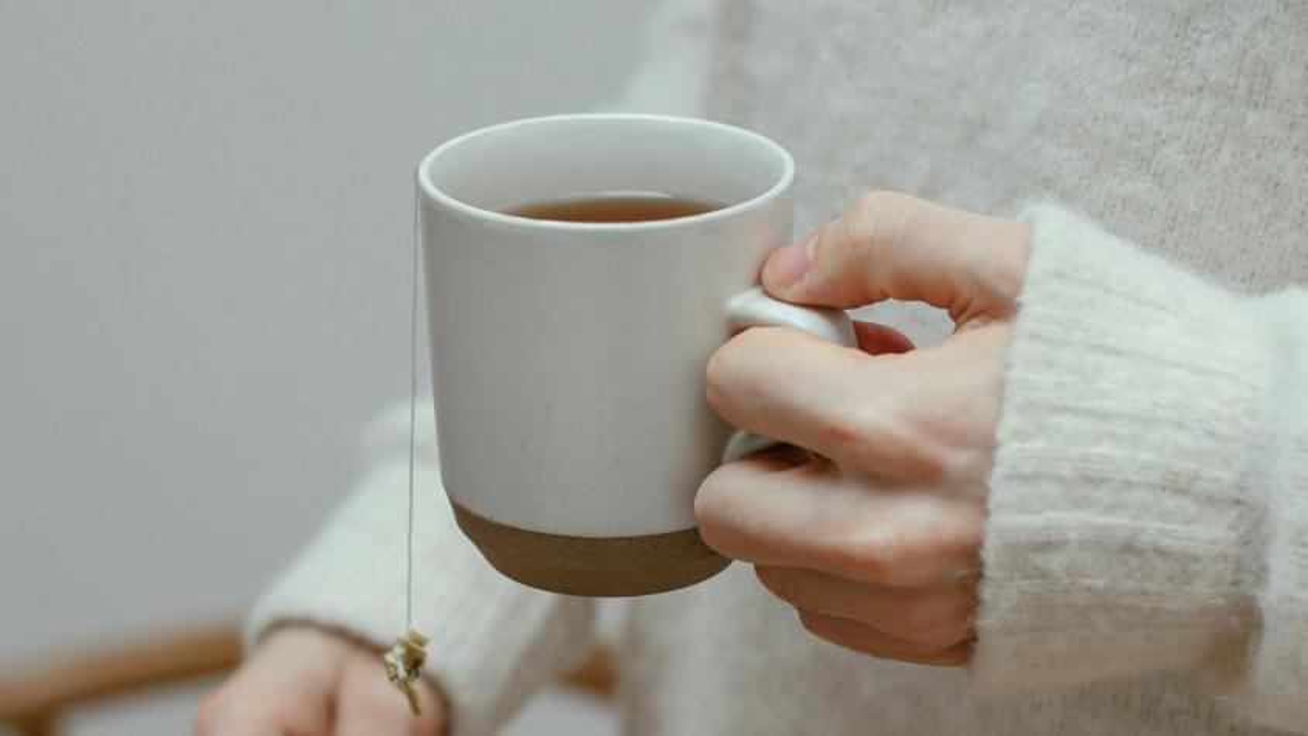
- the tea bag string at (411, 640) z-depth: 59 centimeters
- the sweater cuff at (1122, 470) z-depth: 50 centimeters
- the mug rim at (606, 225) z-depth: 48 centimeters
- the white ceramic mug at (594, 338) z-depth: 50 centimeters
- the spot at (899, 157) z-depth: 63 centimeters
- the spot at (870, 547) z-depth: 50 centimeters
